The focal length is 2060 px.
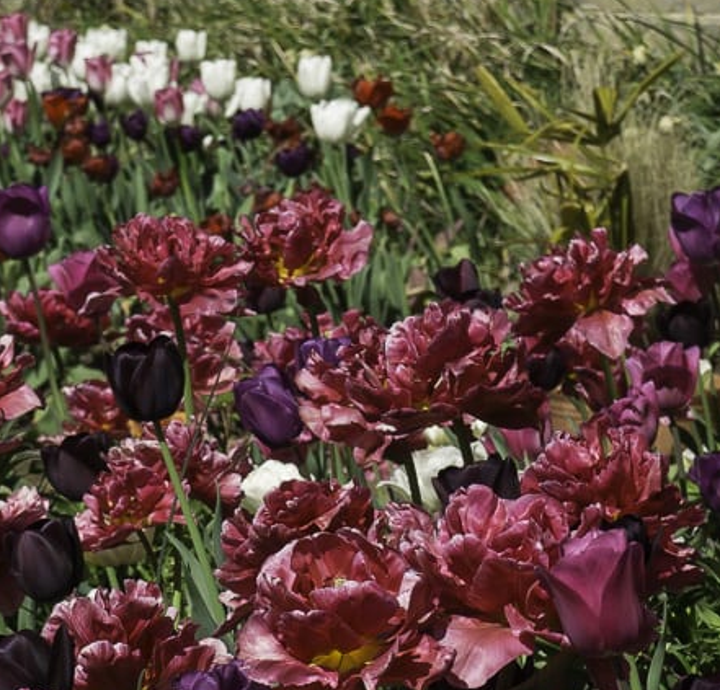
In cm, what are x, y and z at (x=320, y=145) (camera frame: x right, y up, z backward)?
(-12, 59, -610)

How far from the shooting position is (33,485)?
3.98 metres

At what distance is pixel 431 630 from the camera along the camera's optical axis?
1692 millimetres

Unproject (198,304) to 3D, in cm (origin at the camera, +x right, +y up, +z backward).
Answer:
(-22, 5, -276)

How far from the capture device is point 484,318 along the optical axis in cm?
227

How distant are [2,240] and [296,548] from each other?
1911 mm

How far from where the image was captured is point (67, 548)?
6.58 ft

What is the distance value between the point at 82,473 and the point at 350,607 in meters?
0.92

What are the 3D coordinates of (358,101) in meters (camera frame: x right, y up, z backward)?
(-0.01, 0.70, -5.96)

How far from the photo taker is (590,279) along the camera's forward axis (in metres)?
2.63

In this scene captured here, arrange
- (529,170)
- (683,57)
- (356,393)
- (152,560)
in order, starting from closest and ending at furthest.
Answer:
(356,393), (152,560), (529,170), (683,57)

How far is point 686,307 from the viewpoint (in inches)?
115

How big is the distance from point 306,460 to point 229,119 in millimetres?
3515

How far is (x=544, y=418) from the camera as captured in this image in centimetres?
266

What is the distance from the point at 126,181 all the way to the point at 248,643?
4330 mm

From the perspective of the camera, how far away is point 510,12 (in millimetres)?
8228

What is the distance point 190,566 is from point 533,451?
0.55m

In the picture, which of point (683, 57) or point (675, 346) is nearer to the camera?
point (675, 346)

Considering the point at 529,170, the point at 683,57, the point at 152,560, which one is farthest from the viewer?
the point at 683,57

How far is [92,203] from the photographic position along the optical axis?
5.64 meters

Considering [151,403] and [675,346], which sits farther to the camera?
[675,346]

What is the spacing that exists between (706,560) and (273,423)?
68 centimetres
